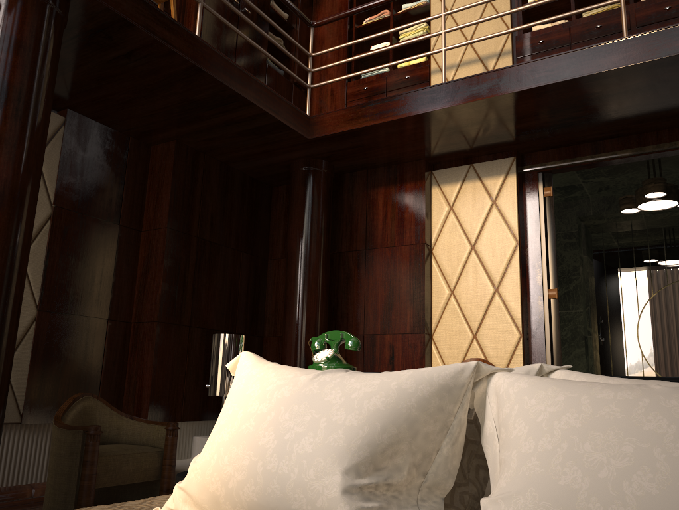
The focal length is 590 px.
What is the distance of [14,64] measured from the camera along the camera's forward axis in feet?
7.58

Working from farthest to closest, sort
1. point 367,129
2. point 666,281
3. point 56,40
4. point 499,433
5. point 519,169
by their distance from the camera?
point 666,281 > point 519,169 > point 367,129 > point 56,40 > point 499,433

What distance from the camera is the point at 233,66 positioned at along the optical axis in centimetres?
328

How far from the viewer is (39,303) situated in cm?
327

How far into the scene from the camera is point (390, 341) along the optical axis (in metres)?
3.97

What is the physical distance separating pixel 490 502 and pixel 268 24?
4535 mm

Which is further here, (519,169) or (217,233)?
(217,233)

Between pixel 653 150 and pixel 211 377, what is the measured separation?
3082 mm

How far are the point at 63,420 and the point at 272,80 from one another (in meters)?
2.93

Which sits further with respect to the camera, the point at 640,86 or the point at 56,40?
the point at 640,86

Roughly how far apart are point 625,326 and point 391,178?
2.53 m

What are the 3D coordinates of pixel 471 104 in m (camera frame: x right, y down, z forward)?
(0.75, -0.85, 3.33)

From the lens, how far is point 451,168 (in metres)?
4.11

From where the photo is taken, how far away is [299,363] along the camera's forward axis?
3883 mm

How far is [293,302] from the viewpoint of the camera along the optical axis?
3991mm

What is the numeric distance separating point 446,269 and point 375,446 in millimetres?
3219

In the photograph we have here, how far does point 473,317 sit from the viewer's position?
3.80 meters

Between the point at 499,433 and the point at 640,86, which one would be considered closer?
the point at 499,433

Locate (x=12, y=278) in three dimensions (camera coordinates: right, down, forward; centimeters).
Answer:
(-123, 9, 221)

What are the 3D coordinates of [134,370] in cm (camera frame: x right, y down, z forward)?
(-128, 73, 369)

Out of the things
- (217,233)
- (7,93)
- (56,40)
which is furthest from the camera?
(217,233)

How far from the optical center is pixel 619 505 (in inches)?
23.8

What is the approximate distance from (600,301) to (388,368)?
7.81ft
